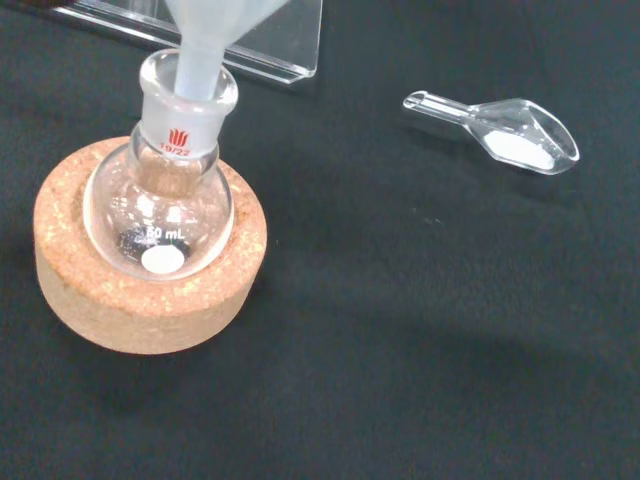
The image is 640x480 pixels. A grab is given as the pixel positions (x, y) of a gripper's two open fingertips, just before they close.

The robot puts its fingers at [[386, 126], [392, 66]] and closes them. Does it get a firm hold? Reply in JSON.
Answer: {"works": false, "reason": "slips"}

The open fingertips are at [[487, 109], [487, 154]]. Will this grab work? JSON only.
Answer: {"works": true}

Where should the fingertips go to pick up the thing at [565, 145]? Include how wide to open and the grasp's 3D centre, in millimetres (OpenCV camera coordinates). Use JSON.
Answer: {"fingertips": [[477, 159], [479, 98]], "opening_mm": 55, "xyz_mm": [89, -65, 350]}

